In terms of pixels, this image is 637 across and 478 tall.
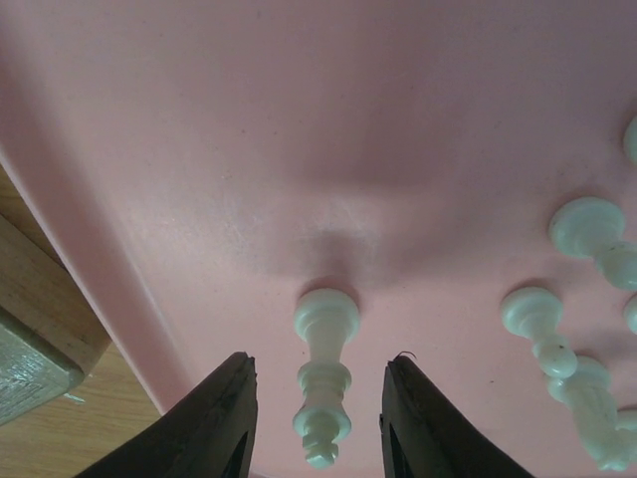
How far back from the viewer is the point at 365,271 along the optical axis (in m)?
0.11

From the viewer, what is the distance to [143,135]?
9.4 cm

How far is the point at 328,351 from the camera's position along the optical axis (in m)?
0.10

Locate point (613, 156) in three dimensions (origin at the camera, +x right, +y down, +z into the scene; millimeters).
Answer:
(67, -19, 88)

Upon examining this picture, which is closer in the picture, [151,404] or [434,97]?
[434,97]

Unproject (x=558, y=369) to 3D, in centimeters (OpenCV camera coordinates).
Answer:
(5.7, 3.1, 9.2)

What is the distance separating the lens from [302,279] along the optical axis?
113mm

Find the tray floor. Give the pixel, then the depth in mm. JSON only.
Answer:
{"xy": [298, 148], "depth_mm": 93}

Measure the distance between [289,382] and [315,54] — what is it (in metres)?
0.11

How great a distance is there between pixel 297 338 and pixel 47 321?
7.3 centimetres

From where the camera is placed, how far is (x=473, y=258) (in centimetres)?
10.5

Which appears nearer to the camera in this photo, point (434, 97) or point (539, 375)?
point (434, 97)

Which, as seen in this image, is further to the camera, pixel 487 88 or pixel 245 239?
pixel 245 239

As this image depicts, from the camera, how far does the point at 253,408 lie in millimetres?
90

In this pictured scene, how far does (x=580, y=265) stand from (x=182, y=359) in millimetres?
126

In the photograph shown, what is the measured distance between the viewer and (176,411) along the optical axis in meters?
0.06

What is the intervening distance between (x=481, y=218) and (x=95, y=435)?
0.18m

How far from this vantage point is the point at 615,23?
75 mm
